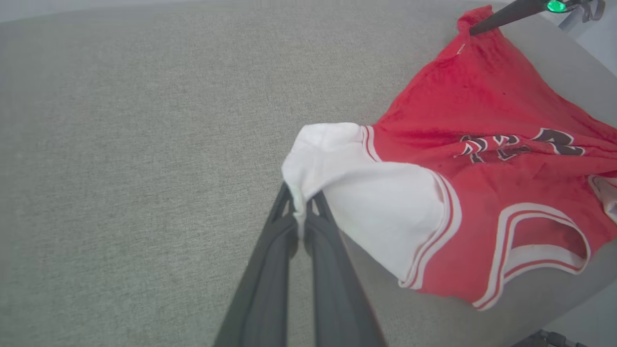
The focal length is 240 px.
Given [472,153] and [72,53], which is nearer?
[472,153]

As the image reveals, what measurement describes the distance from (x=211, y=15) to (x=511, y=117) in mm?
400

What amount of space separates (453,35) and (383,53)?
14.7 centimetres

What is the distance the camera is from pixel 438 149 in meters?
0.226

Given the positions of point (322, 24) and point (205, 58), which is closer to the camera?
point (205, 58)

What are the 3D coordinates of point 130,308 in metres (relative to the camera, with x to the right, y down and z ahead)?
(-0.121, 0.092, 0.163)

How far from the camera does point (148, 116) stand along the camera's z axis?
22.5 cm

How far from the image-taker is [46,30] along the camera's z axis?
0.922 feet

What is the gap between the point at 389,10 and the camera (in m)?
0.379

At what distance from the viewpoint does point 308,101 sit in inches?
9.99

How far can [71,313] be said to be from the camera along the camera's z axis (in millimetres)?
157

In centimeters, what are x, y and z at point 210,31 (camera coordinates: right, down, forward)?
(-12.4, -18.0, 29.9)

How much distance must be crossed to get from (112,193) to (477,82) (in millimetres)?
403

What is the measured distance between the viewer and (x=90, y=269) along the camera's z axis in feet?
0.550

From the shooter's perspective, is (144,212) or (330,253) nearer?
(330,253)

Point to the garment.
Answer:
(390, 204)

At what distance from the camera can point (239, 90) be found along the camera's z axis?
0.251 meters

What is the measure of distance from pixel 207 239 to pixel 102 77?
21.2 cm
